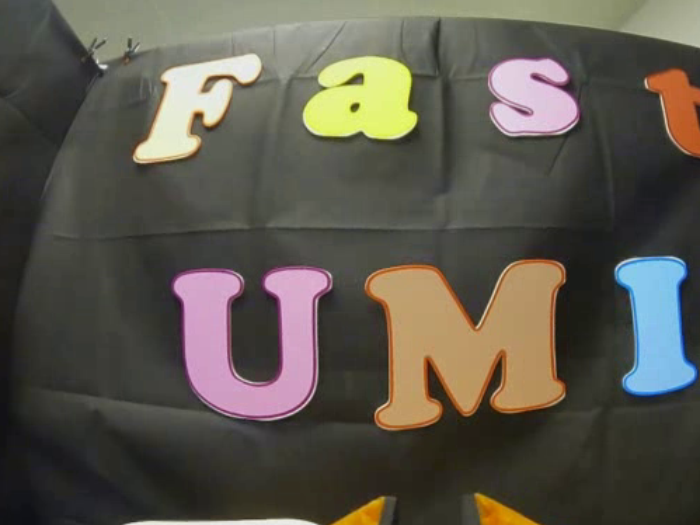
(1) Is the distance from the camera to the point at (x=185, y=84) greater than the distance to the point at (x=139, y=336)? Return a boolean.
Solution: true
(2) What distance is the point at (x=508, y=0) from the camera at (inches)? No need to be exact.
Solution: roughly 65 inches
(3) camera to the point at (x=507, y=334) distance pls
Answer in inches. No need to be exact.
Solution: roughly 26 inches
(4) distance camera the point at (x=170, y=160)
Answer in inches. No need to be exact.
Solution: roughly 35 inches
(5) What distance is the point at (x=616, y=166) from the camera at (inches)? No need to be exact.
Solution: roughly 27 inches
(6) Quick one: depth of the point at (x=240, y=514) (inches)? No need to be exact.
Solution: roughly 26 inches
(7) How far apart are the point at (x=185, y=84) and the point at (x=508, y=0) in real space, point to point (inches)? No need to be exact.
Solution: roughly 62 inches
